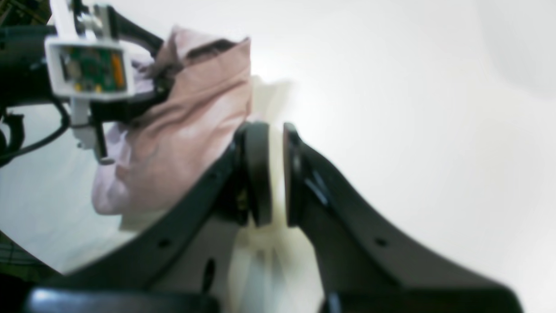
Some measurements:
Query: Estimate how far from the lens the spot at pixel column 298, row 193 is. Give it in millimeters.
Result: 91 mm.
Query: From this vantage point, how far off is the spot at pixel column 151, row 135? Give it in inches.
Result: 8.8 in.
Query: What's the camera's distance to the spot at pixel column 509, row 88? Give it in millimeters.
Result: 167 mm.
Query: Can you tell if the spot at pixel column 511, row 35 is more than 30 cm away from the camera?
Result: No.
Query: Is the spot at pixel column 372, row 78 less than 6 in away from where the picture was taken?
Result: No.
